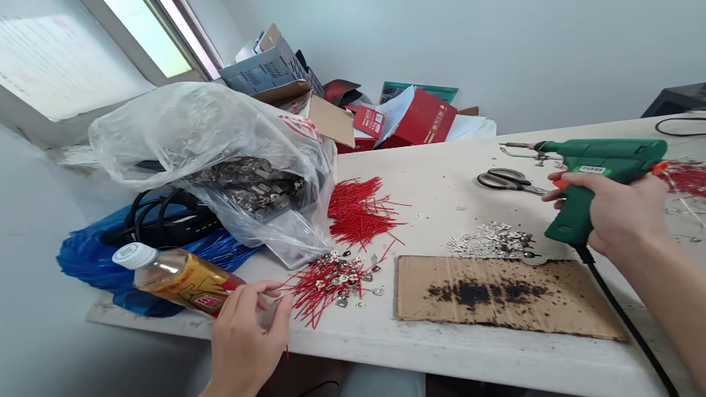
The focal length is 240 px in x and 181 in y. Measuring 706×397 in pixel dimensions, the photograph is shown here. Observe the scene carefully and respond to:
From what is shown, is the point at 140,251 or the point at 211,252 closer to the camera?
the point at 140,251

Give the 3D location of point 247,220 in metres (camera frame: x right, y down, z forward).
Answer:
(-0.157, 0.042, 0.346)

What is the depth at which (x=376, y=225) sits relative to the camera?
1.374 feet

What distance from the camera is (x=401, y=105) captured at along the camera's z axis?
1153 millimetres

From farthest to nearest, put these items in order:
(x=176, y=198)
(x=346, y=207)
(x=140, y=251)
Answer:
(x=346, y=207), (x=176, y=198), (x=140, y=251)

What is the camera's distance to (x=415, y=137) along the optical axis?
104.5 cm

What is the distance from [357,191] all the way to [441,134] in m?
0.784

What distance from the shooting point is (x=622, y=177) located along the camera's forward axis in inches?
11.15

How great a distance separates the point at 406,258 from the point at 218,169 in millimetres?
352

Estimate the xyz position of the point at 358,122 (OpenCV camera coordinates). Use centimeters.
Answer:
(1.7, -39.3, 102.5)

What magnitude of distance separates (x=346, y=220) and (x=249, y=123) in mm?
248

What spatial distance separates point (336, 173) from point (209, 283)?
1.378 feet

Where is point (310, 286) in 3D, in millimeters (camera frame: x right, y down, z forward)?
(-61, 167, 327)

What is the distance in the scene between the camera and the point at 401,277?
321 mm

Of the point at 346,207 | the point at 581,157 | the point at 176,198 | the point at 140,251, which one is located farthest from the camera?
the point at 346,207

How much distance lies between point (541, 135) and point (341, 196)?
0.524 meters

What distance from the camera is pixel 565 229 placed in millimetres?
309

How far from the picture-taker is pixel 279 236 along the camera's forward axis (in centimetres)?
34.3

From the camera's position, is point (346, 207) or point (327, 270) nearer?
point (327, 270)

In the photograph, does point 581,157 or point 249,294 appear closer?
point 249,294

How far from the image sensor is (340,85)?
3.724 ft

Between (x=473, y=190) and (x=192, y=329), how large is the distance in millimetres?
550

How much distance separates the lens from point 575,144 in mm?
334
